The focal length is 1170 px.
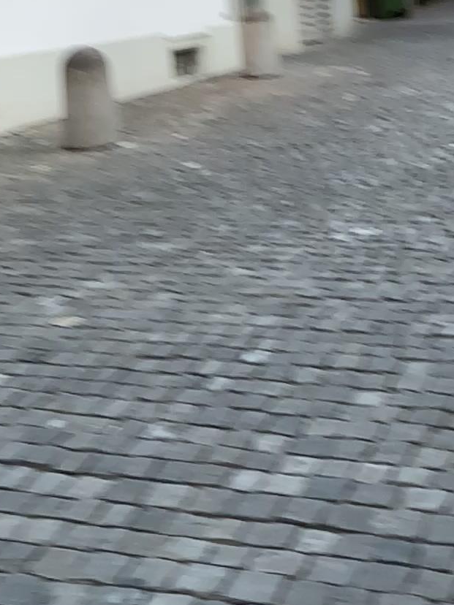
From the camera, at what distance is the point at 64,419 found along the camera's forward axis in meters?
3.36

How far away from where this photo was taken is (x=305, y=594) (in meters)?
2.43

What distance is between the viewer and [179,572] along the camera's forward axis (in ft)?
8.31

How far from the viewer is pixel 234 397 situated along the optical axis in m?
3.44

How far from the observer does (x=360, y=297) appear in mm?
4175

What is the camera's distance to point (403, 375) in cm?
349

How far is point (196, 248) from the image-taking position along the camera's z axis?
16.3 ft

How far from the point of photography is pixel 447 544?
2.55 meters
